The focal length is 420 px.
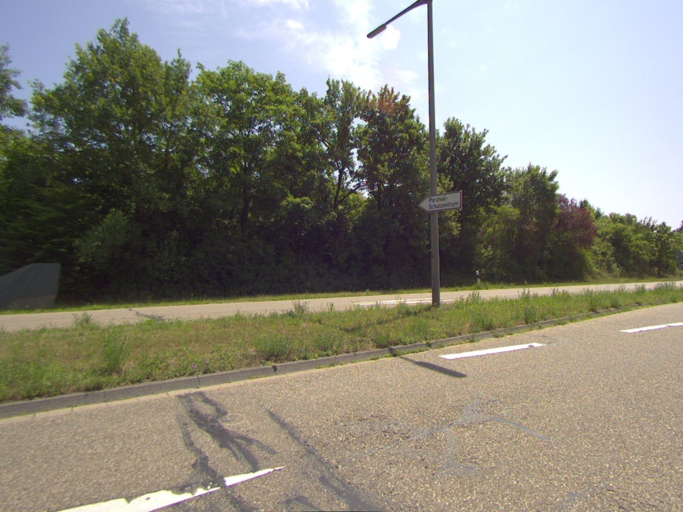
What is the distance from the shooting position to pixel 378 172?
25497 millimetres

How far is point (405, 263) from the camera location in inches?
1136

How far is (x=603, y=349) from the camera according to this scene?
22.6ft

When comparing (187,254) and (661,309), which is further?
(187,254)

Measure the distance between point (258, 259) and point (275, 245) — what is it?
1.78 metres

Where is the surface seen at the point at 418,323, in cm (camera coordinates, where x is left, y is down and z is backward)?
(-147, 124, -800)

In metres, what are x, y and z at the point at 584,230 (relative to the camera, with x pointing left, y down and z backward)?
(-22.55, -2.26, -39.01)

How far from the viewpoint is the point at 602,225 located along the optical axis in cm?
5001

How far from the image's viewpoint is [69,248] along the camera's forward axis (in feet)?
59.9

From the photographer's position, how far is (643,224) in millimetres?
52750

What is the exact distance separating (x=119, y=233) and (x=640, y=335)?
1929cm

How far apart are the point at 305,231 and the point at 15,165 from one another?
15267 millimetres

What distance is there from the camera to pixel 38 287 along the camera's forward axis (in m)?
14.5

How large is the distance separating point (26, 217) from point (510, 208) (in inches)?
1333

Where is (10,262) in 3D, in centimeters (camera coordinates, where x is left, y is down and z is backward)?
(1390, 25, -1767)

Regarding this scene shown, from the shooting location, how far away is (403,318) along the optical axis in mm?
9248

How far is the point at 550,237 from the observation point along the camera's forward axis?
39.9m

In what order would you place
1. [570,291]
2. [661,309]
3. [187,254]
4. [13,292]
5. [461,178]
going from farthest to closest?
[461,178] → [187,254] → [570,291] → [13,292] → [661,309]

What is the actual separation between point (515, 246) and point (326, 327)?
34.2 meters

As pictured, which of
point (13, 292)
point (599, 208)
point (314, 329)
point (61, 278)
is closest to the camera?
point (314, 329)

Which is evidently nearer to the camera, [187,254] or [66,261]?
[66,261]

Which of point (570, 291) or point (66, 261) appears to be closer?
point (570, 291)

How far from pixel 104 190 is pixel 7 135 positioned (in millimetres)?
5390
